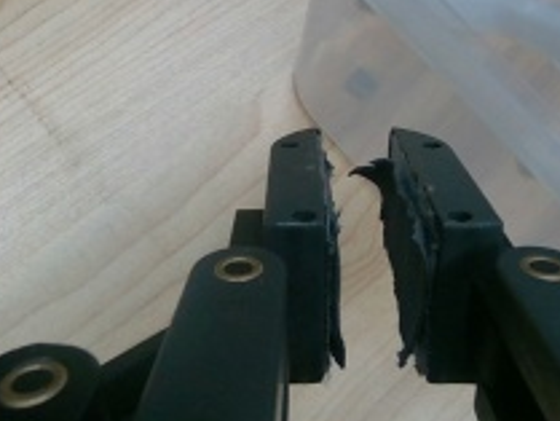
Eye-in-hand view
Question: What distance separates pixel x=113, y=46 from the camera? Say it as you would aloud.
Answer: Twenty-three centimetres.

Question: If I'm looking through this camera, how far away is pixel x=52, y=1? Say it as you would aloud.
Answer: Twenty-three centimetres.

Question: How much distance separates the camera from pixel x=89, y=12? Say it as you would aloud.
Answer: Twenty-three centimetres.

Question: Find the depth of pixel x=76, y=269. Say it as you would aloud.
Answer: Twenty-one centimetres.

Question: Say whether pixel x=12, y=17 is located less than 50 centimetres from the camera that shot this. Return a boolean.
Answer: True

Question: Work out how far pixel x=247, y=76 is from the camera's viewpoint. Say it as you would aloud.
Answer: Twenty-three centimetres.

